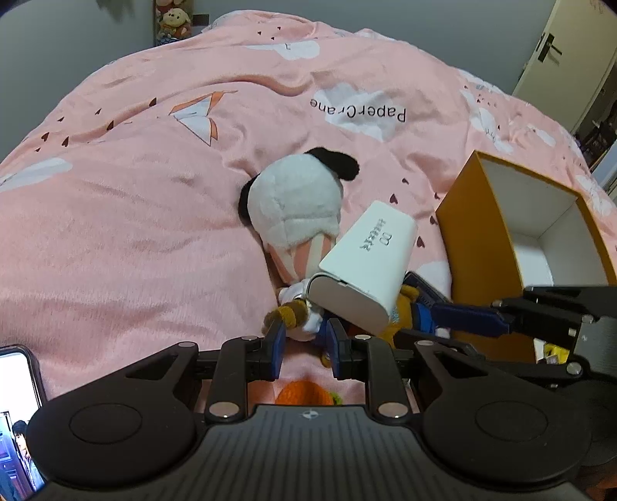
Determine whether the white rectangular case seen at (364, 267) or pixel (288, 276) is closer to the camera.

The white rectangular case seen at (364, 267).

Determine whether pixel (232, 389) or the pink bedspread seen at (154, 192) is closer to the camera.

Pixel (232, 389).

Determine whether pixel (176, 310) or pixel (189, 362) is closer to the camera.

Pixel (189, 362).

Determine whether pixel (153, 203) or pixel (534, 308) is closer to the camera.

Pixel (534, 308).

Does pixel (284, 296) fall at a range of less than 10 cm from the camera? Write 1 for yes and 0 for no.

0

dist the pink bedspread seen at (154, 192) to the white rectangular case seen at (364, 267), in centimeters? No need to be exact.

17 cm.

